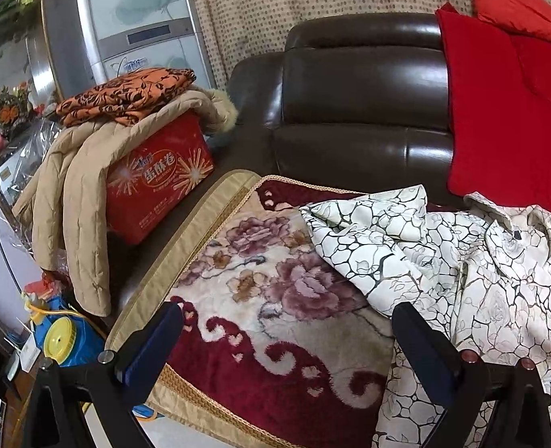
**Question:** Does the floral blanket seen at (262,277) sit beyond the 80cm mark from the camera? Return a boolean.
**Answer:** false

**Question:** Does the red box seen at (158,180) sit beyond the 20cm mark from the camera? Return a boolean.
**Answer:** true

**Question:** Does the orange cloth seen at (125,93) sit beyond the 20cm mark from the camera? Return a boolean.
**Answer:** true

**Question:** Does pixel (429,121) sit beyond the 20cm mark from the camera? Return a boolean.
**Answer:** true

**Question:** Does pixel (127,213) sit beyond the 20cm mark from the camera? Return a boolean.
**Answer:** true

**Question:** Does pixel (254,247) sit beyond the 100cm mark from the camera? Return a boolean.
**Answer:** false

